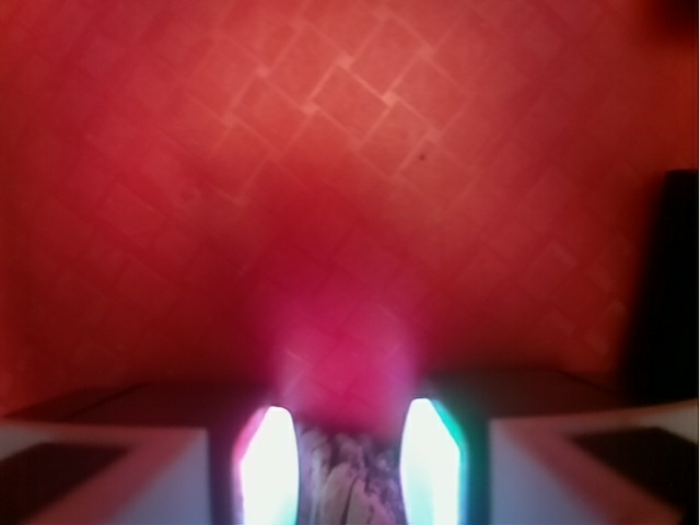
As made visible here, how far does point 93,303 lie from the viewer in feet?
0.207

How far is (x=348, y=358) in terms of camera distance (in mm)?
63

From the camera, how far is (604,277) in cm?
6.1

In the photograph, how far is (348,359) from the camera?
63 millimetres

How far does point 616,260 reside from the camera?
0.198ft
